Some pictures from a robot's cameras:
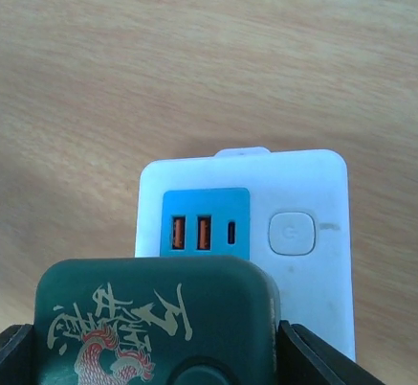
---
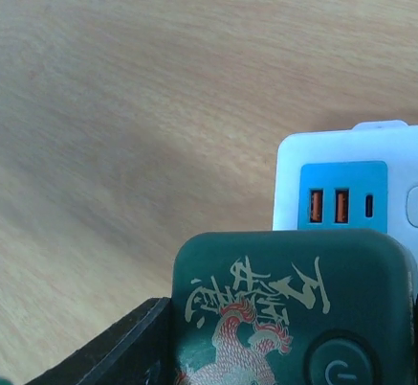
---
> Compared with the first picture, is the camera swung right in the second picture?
No.
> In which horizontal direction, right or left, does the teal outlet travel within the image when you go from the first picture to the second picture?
Right.
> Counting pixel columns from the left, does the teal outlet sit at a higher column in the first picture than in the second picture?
No.
